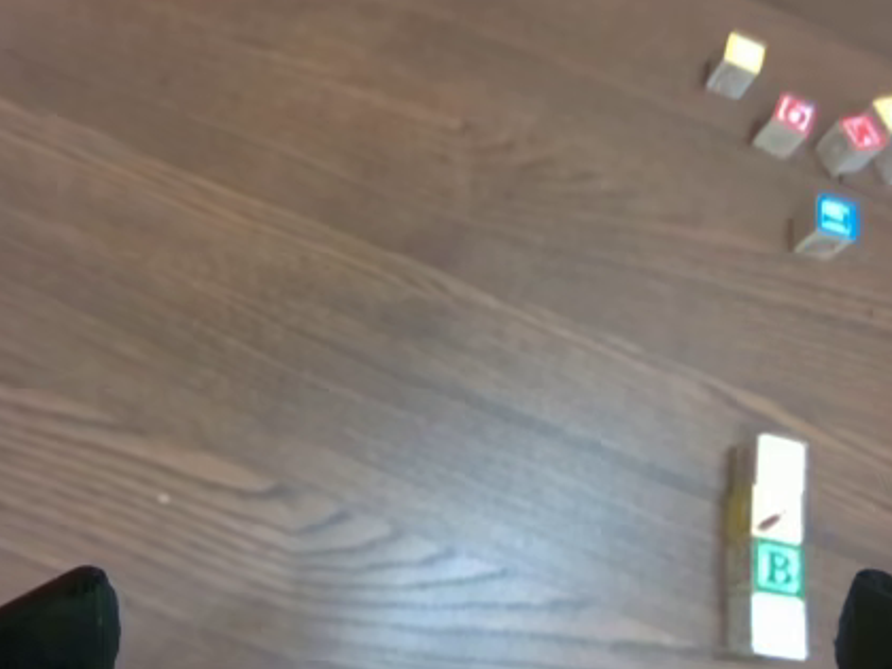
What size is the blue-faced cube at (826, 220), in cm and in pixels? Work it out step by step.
Physical span ≈ 4.5 cm
Endpoints: (826, 194), (826, 258)
Span in the image = 258 − 194 = 64 px
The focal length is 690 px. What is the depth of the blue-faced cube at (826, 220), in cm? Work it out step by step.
Distance = focal length × physical span ÷ span in the image = 690 × 4.5 ÷ 64 = 48.5 cm
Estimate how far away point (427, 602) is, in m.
0.371
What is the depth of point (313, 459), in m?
0.387
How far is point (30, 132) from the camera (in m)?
0.428
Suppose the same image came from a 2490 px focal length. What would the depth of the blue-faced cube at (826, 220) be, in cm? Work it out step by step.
Distance = focal length × physical span ÷ span in the image = 2490 × 4.5 ÷ 64 = 175.1 cm
